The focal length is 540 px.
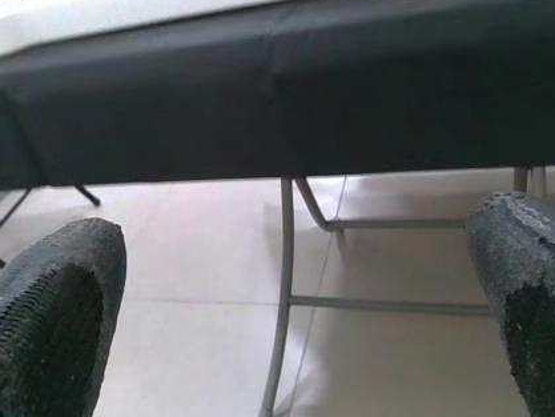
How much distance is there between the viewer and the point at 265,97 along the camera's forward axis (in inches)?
13.58

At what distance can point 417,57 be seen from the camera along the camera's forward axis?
30.4 cm

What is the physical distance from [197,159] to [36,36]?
23.3cm

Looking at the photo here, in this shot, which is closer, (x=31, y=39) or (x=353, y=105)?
(x=353, y=105)

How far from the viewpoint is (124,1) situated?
437mm

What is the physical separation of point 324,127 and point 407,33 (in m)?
0.075

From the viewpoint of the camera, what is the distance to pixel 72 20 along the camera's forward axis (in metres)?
0.465

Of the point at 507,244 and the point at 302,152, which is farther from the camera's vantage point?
the point at 302,152

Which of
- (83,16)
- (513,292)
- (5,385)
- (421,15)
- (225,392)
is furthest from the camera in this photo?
(225,392)

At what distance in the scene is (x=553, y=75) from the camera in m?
0.285

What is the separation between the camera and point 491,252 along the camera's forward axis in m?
0.094

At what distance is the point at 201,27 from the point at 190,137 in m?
0.088

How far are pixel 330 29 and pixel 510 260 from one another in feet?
0.864

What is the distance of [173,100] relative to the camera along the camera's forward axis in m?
0.369

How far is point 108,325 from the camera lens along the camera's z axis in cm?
8.9

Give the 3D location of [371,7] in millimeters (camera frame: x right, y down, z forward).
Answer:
(60, -127, 333)

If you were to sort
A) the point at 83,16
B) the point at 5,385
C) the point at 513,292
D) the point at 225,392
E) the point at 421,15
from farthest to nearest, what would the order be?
the point at 225,392, the point at 83,16, the point at 421,15, the point at 513,292, the point at 5,385

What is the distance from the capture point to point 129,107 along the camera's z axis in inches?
15.09

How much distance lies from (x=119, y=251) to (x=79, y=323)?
0.78 inches

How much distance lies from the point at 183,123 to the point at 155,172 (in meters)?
0.051

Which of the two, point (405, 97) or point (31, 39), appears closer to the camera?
point (405, 97)

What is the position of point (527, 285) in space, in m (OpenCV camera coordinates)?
(0.037, 0.011, 0.082)

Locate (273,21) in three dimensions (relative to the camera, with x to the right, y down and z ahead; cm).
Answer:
(-0.3, -12.6, 35.7)
